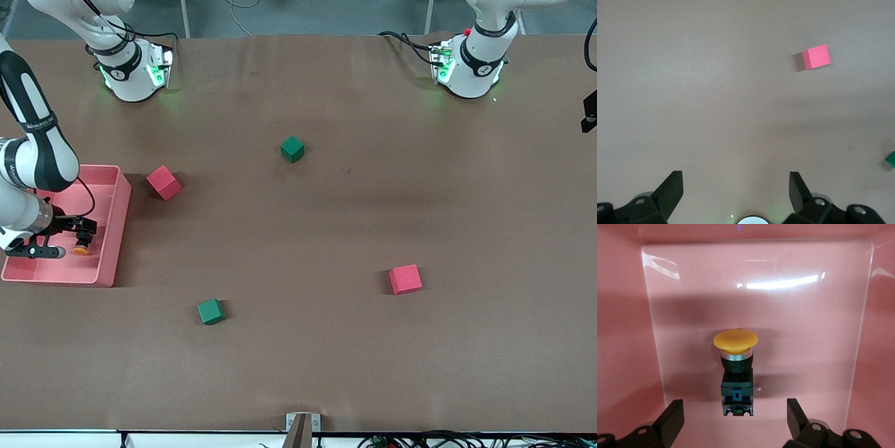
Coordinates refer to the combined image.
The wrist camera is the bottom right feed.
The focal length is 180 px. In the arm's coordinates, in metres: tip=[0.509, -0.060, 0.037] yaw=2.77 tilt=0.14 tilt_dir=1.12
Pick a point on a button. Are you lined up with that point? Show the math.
Button: at (736, 369)
Going straight down, the gripper lands at: (735, 401)
Error right in the picture ≈ 0.002 m
Error up in the picture ≈ 0.031 m
Picture right, in the arm's axes = (cos(yaw), sin(yaw)) = (cos(2.77), sin(2.77)) = (-0.932, 0.363)
Picture up, in the arm's axes = (-sin(yaw), cos(yaw)) = (-0.363, -0.932)
Move = error right × picture right + error up × picture up = 0.002 × (-0.932, 0.363) + 0.031 × (-0.363, -0.932) = (-0.013, -0.028) m
Goal = tip + move = (0.509, -0.060) + (-0.013, -0.028) = (0.496, -0.088) m
Distance to move = √((-0.013)² + (-0.028)²) = 0.031 m
Lined up (within 0.02 m)? 0.031 ≥ 0.02, so no
